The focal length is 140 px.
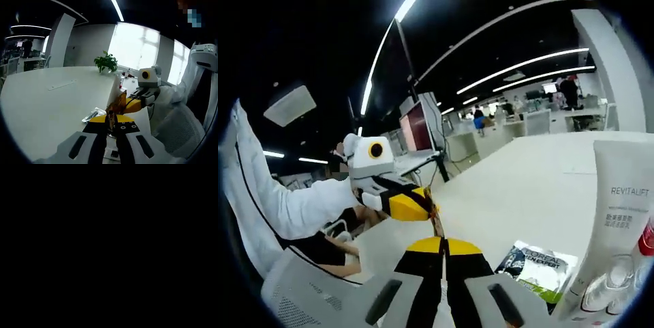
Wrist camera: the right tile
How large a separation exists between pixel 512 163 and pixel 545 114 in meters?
1.453

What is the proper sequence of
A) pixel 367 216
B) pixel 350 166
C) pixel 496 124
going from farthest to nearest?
pixel 496 124 → pixel 367 216 → pixel 350 166

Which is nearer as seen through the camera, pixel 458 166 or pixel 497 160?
pixel 497 160

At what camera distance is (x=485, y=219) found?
12.25 inches

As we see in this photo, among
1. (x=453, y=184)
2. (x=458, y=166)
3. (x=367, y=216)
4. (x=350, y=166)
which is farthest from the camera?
(x=458, y=166)

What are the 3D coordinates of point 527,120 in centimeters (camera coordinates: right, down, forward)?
(97.6, -57.9, 142.5)

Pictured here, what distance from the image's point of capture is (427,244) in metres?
0.090

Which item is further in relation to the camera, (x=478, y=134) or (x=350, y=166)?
(x=478, y=134)

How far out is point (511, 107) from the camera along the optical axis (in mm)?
3846

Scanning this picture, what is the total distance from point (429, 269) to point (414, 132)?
28.60 inches

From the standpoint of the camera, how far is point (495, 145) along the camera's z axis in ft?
8.900

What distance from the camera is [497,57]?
306.3 centimetres

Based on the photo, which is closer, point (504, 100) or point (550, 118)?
point (550, 118)

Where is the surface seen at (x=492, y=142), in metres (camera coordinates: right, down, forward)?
(0.965, -0.548, 2.744)

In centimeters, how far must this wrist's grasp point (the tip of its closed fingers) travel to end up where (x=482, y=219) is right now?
21.1

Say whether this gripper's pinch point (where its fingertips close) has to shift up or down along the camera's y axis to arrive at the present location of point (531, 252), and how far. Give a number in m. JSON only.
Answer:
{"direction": "down", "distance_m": 0.075}

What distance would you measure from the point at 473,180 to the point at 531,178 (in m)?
0.228

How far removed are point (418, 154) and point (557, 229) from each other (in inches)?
26.35

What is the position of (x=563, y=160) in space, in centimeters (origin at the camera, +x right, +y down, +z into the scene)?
(44.2, -3.6, 40.0)

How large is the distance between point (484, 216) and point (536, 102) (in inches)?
175.69

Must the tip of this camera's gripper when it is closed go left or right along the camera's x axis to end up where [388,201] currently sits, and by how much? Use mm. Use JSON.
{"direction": "left", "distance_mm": 77}

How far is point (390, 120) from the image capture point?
4361mm

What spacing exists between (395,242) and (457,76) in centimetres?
485.2

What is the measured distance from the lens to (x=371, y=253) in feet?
0.986

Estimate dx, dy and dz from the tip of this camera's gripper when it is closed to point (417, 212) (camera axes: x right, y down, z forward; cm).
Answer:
(-4.1, -1.0, 1.9)

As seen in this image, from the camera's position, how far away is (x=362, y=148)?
0.195m

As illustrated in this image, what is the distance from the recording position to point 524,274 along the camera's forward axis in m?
0.141
